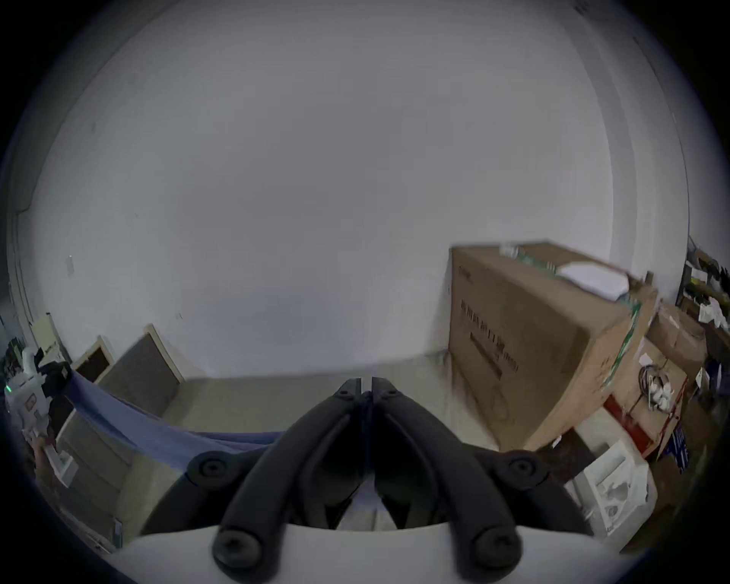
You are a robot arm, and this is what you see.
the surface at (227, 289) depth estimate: 75.5 cm
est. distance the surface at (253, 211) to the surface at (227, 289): 32.9 cm
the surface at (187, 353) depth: 85.9 cm
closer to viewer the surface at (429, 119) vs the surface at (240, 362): the surface at (429, 119)
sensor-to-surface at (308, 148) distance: 59.4 cm
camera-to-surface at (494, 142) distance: 60.2 cm
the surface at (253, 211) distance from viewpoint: 65.6 cm
